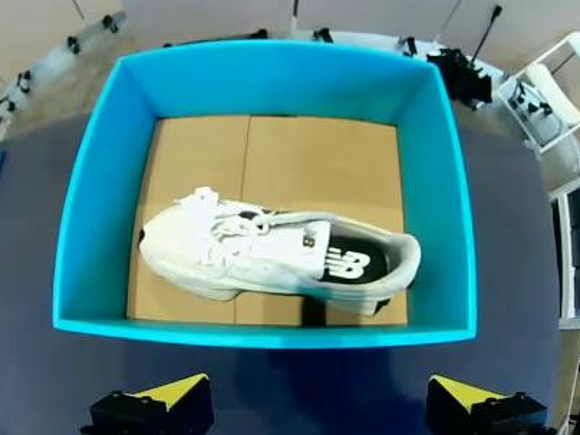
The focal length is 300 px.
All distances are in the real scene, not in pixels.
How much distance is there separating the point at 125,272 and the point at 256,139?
24.1cm

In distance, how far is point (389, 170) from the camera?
39.7 centimetres

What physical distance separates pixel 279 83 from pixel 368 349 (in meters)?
0.344

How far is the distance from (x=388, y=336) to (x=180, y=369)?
25.5 centimetres

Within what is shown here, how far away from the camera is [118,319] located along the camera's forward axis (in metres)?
0.309

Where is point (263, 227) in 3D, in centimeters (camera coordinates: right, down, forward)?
(-2.4, 0.9, 27.2)

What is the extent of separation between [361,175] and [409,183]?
0.065 metres

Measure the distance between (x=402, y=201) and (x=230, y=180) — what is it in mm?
226

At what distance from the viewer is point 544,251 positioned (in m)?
0.379

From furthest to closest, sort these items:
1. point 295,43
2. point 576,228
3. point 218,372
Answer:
point 576,228 → point 218,372 → point 295,43

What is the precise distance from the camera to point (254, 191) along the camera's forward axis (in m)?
0.381

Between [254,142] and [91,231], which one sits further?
[254,142]

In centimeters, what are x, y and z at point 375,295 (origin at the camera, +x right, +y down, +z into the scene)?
(7.6, 6.8, 25.5)

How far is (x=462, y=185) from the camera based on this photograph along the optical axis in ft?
0.812

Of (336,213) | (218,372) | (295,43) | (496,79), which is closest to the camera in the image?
(295,43)

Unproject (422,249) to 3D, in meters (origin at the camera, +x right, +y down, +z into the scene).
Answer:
(0.149, 0.032, 0.318)

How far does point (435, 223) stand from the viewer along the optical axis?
0.292 metres

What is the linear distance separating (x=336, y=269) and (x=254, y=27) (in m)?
1.527

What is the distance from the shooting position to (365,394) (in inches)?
12.23

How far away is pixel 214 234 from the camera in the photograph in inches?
10.93

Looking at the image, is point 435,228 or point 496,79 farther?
point 496,79

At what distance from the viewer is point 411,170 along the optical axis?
362mm

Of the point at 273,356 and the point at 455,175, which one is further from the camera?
the point at 273,356
